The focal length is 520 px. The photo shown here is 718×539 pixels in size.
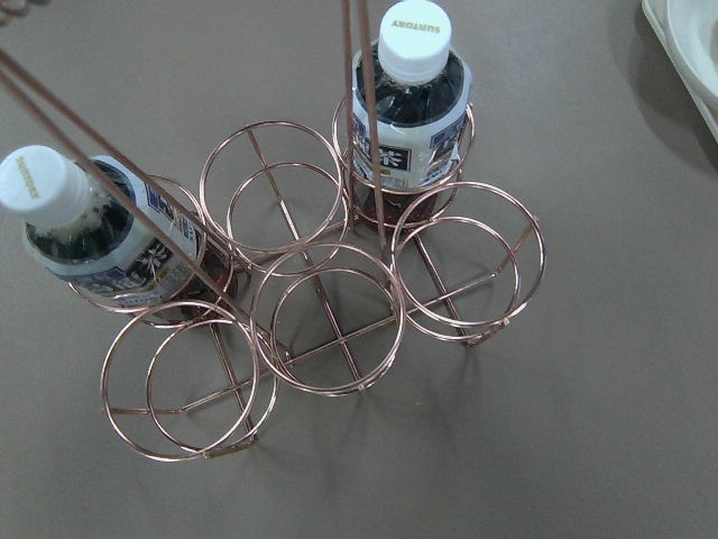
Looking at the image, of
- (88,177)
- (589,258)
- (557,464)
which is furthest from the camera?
(589,258)

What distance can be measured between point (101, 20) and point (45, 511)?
0.431 metres

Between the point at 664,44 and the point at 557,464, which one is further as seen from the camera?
the point at 664,44

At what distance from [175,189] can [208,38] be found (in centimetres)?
15.2

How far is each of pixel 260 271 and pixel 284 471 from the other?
0.150m

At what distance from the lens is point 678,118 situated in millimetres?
448

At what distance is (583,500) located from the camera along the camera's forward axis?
1.217 feet

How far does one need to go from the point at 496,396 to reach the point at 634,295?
136 mm

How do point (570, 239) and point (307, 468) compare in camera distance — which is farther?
point (570, 239)

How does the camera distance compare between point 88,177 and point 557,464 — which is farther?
point 557,464

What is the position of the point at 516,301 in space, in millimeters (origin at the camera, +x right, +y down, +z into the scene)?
(123, 23, 409)

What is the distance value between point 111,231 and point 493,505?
0.309 metres

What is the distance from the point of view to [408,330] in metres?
0.409

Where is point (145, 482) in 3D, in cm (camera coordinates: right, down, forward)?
(-15.8, 15.5, 38.4)

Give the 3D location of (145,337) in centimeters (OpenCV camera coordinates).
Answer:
(-17.0, 5.1, 41.3)

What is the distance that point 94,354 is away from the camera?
1.348 ft

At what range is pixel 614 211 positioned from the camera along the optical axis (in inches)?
16.82

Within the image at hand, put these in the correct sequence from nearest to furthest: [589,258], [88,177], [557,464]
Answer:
[88,177], [557,464], [589,258]

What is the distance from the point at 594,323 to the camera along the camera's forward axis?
0.404 m

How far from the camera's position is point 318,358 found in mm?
406

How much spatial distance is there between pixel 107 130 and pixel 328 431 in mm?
325

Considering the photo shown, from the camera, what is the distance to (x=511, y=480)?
14.81 inches

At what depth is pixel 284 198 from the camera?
17.43 inches
